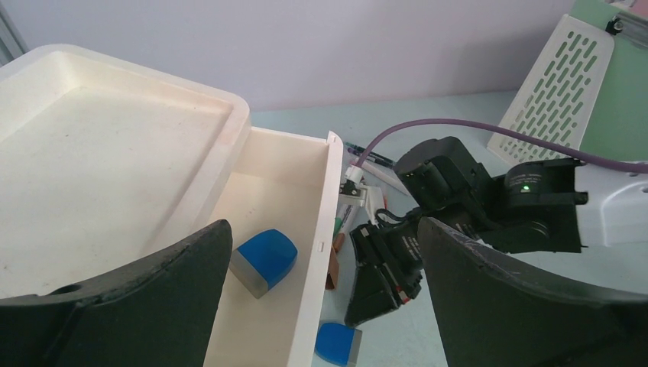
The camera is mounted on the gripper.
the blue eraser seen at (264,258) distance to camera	0.280 m
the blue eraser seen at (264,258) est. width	0.054 m
